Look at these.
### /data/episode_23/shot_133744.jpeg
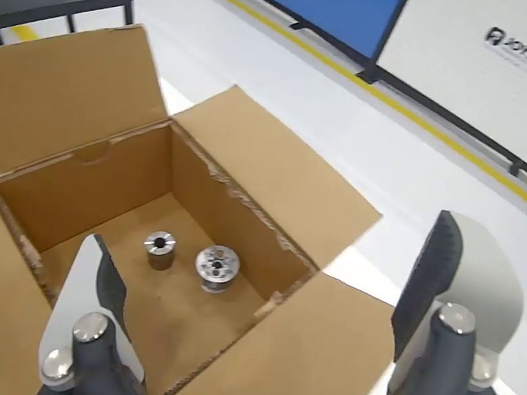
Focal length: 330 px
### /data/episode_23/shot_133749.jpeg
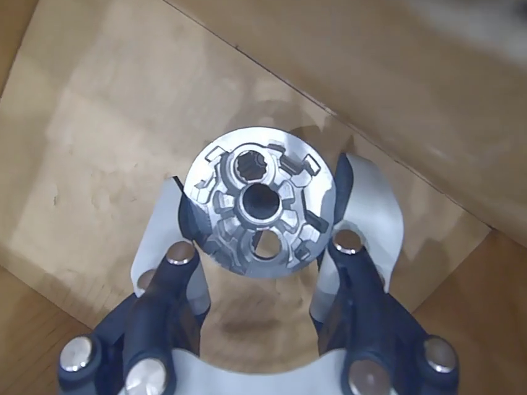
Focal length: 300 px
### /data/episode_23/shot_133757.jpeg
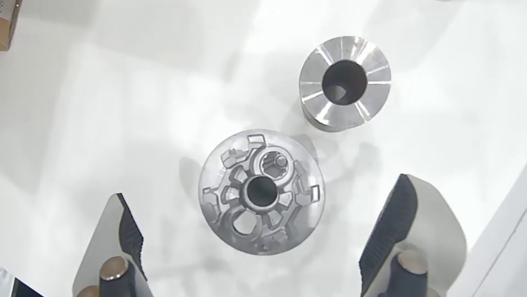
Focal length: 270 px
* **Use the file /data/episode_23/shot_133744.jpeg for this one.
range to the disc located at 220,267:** 47.0 cm.
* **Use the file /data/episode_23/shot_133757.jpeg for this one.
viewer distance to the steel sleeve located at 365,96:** 10.7 cm.
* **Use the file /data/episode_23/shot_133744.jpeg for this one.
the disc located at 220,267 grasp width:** 6.0 cm.
